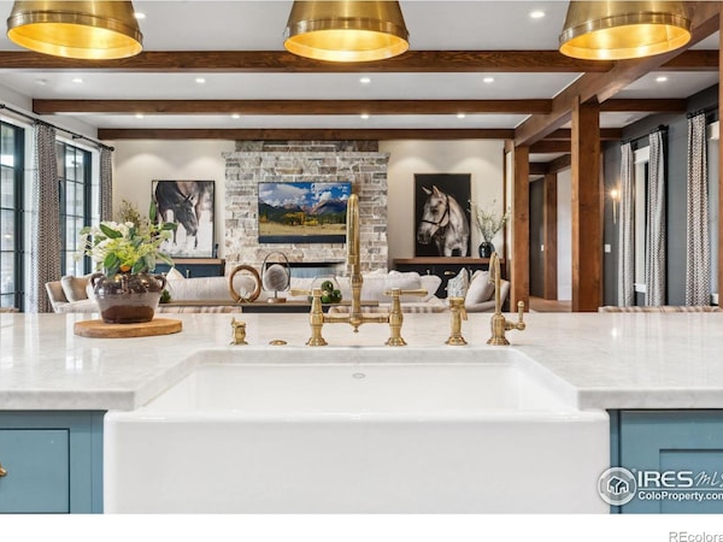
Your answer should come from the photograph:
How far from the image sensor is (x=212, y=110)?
7606mm

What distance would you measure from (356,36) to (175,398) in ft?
3.73

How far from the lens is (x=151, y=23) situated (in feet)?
16.4

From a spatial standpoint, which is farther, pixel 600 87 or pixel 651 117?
pixel 651 117

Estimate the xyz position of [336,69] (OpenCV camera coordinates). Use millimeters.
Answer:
(-210, -1718, 5554)

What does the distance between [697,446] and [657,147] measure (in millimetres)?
7841

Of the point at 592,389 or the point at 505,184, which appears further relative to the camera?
the point at 505,184

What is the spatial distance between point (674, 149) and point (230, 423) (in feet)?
26.1

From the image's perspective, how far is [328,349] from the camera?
1.50m

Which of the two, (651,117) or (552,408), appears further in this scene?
(651,117)

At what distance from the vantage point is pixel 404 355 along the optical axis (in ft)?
4.87

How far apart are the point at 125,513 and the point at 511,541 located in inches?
22.9

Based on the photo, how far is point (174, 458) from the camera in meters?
1.00

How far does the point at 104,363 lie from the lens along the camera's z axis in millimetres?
1310

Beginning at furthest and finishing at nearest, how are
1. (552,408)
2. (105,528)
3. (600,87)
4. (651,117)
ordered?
(651,117) → (600,87) → (552,408) → (105,528)

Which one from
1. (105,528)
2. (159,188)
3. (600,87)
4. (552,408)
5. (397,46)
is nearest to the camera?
(105,528)

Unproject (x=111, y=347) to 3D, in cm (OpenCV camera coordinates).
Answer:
(-59, 18, 154)

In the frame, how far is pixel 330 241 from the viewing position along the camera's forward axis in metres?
9.75

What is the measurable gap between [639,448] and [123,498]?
811mm

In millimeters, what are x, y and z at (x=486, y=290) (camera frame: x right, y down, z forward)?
(1045, 166, 5467)

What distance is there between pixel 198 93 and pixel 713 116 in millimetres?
5497

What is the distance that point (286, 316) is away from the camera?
2236 mm

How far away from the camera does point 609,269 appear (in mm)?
9905
